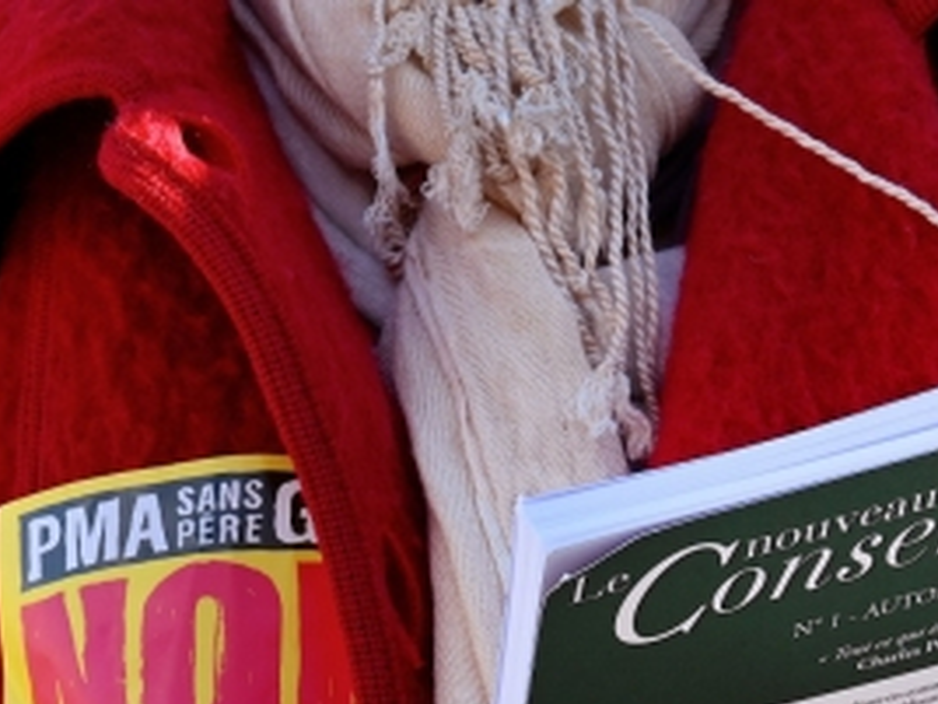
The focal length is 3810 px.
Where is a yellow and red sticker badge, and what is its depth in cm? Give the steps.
Location: (166, 628)
Edges: (5, 649), (337, 611)
Span in pixels = √((337 − 5)² + (649 − 611)²) = 334 px
Physical span ≈ 8.0 cm
Depth = focal length × physical span ÷ span in pixels = 3810 × 8.0 ÷ 334 = 91.3 cm
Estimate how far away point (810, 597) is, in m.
0.789
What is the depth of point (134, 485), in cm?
91.2
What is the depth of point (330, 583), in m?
0.897
